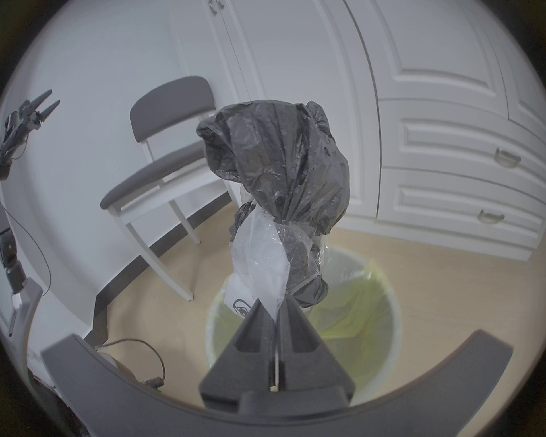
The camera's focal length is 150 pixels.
[request] Let me know the depth of the spot at pixel (252, 113).
A. 4 centimetres B. 7 centimetres C. 26 centimetres D. 14 centimetres
[reply] B. 7 centimetres
[request] i need the depth for the spot at pixel (399, 291)
A. 8 centimetres B. 16 centimetres C. 4 centimetres D. 30 centimetres
[reply] D. 30 centimetres
[request] In this photo, does the spot at pixel (158, 266) lie less than 90 centimetres from the point the shot was taken from?
A. No B. Yes
[reply] B. Yes
[request] What's the camera's distance to the spot at pixel (221, 197)?
A. 67 centimetres B. 109 centimetres
[reply] B. 109 centimetres
